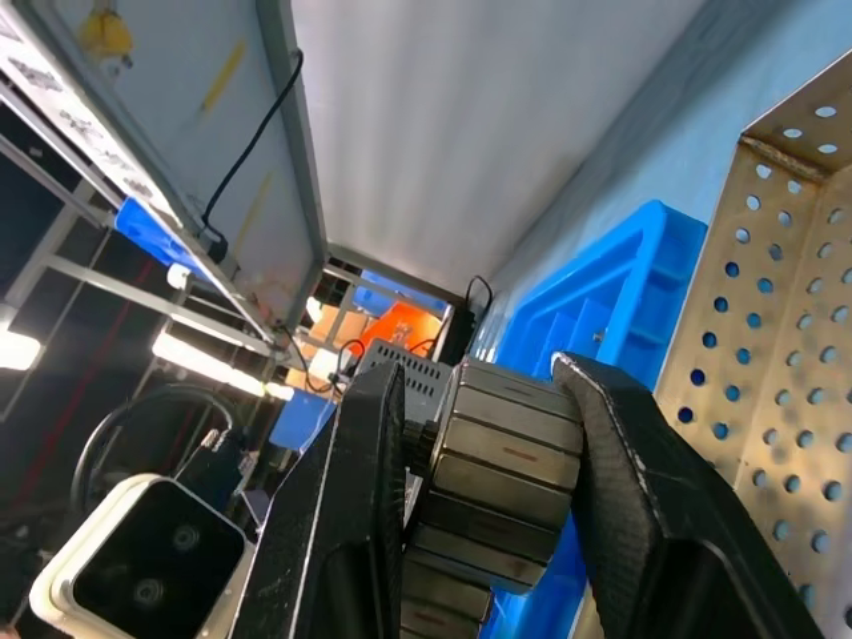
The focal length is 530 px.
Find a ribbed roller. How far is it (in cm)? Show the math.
Pixel: (493, 506)
Endpoints: (471, 580), (527, 379)
Size in the image = sqrt((527 - 471)^2 + (580 - 379)^2) = 209 px
Physical size: about 3.5 cm
Depth = focal length * physical size / size in the image = 530 * 3.5 / 209 = 8.9 cm
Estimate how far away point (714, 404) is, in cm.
18.9
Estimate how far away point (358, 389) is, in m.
0.09
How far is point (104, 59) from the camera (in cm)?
38.7
